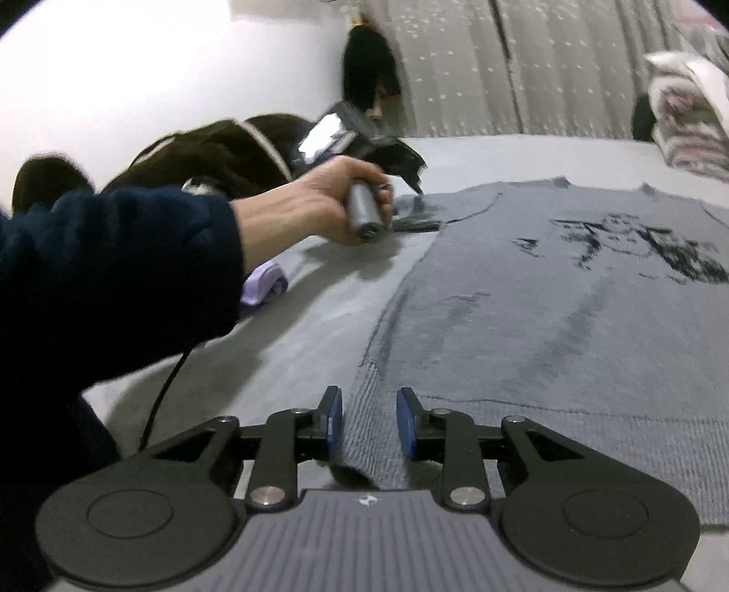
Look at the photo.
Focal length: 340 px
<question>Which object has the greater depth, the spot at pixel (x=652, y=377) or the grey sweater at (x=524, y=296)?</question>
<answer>The grey sweater at (x=524, y=296)</answer>
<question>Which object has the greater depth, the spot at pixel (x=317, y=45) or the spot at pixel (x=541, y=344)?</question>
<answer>The spot at pixel (x=317, y=45)</answer>
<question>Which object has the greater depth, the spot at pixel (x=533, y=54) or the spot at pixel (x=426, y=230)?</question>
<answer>The spot at pixel (x=533, y=54)</answer>
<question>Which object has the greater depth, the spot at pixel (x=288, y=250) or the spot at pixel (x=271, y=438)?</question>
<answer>The spot at pixel (x=288, y=250)</answer>
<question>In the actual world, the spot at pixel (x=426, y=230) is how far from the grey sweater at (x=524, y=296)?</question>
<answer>19.0 centimetres</answer>
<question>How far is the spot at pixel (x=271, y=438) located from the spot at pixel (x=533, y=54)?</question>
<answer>271.7 centimetres</answer>
